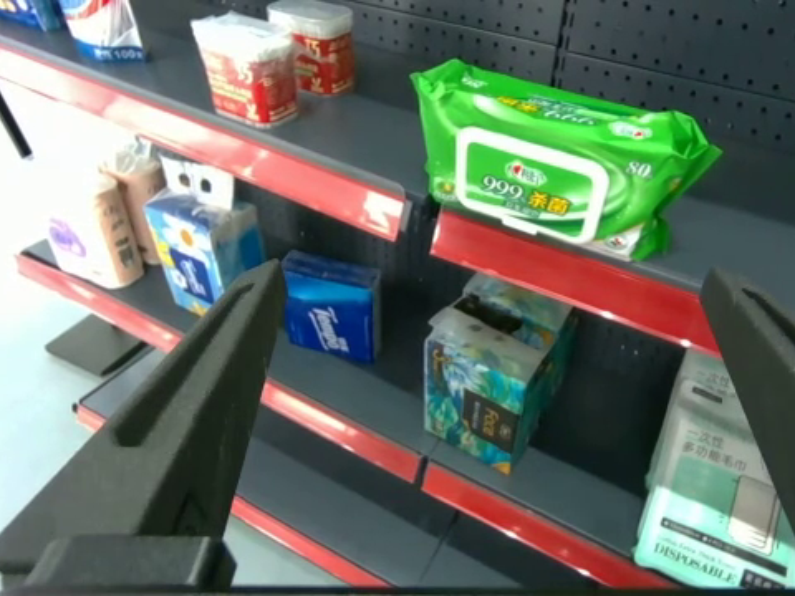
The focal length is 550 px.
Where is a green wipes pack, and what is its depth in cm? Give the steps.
Position in the image: (562, 154)
Opposite edges: (423, 132), (683, 192)
Span in the image = sqrt((683 - 423)**2 + (192 - 132)**2) = 267 px
True span ~ 19.3 cm
Distance from the camera = focal length * true span / span in the image = 550 * 19.3 / 267 = 39.8 cm
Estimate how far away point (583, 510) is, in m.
0.685
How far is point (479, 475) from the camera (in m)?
0.711
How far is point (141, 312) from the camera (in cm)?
99.3
